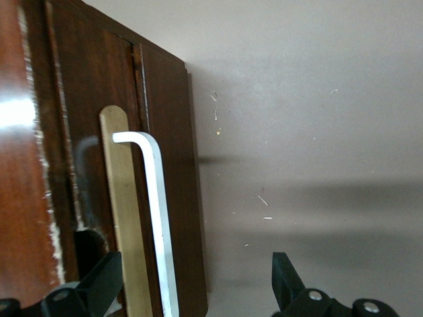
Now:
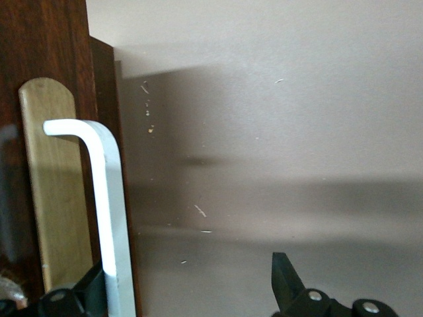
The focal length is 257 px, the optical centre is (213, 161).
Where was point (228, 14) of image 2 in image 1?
[290, 35]
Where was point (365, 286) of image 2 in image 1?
[409, 260]
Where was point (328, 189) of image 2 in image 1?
[376, 180]
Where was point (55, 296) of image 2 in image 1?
on the gripper
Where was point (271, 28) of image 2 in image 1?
[328, 46]
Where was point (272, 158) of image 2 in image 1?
[328, 154]
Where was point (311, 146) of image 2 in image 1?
[362, 145]
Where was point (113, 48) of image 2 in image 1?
[184, 63]
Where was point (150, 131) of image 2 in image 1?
[218, 133]
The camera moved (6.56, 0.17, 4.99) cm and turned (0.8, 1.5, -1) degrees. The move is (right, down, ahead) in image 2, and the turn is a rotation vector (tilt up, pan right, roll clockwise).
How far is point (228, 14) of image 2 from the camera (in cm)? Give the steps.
In image 1: (290, 35)
Lens distortion: small
Without the rotation = (290, 35) rotated by (-0.8, -1.5, 1) degrees = (284, 42)
Disparity in x = 284 - 228 = 56 px
Pixels from centre = 284 - 213 = 71 px
Depth = (focal length * move right - pixels from centre * move ahead) / disparity = (257 * 6.56 - 71 * 4.99) / 56 = (1685.92 - 354.29) / 56 = 1331.63 / 56 = 23.8 cm
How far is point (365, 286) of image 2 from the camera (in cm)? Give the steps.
In image 1: (409, 260)
Lens distortion: small
Without the rotation = (409, 260) rotated by (-0.8, -1.5, 1) degrees = (398, 266)
Disparity in x = 398 - 365 = 33 px
Pixels from centre = 398 - 213 = 185 px
Depth = (focal length * move right - pixels from centre * move ahead) / disparity = (257 * 6.56 - 185 * 4.99) / 33 = (1685.92 - 923.15) / 33 = 762.77 / 33 = 23.1 cm
